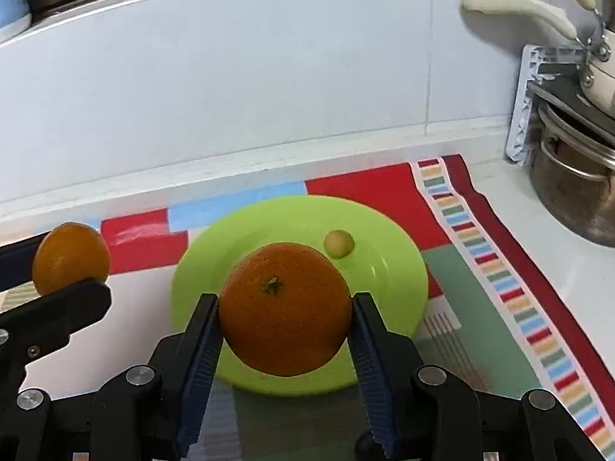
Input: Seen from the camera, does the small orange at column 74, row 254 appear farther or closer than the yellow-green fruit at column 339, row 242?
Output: closer
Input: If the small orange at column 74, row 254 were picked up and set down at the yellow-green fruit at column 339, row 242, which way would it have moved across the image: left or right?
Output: right
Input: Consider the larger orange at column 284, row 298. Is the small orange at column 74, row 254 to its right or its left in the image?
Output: left
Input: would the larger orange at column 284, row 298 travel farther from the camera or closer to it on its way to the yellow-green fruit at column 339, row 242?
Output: farther
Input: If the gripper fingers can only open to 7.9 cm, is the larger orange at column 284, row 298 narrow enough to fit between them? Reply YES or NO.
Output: YES
